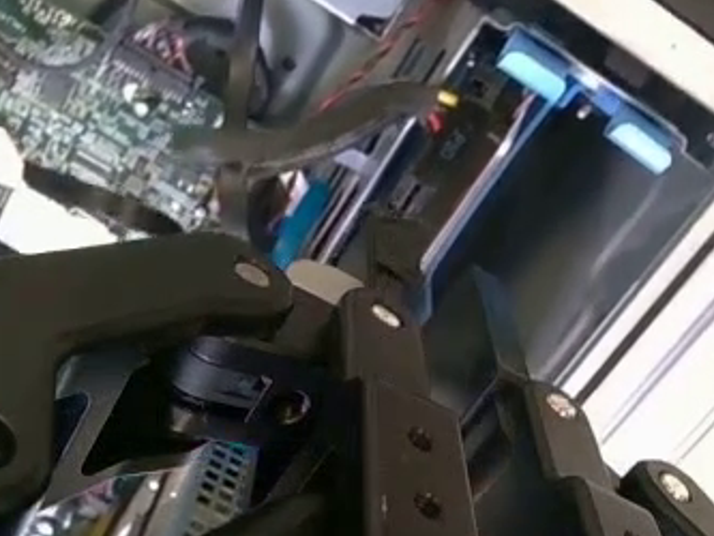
Operator: If I drew a straight line from the surface at <408, 326> to the surface at <627, 256>, how long would it be? [mm] Reply in plain English.
Robot: I'd say 131 millimetres.
Operator: Order the surface at <24, 526> and the surface at <357, 384> by distance to the camera: which is closest? Reply in plain English.
Robot: It looks like the surface at <24, 526> is nearer.
Operator: How far is the surface at <408, 326> from where the picture was taken? [mm] Reply in plain English.
Robot: Estimated at 119 millimetres.
